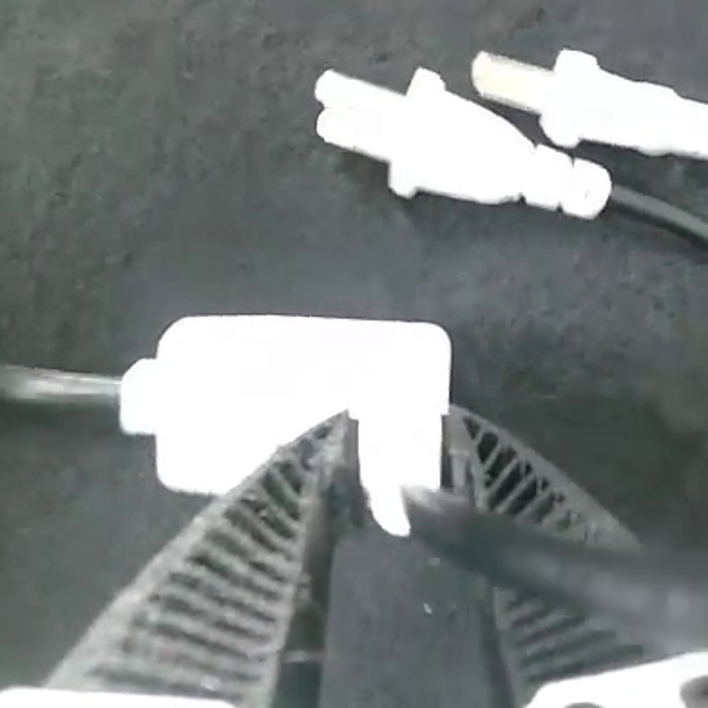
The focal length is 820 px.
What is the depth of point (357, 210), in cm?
15.7
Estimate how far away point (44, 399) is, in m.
0.157
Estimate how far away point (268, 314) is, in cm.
15.7
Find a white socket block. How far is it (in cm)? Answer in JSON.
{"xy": [290, 384], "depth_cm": 13.4}
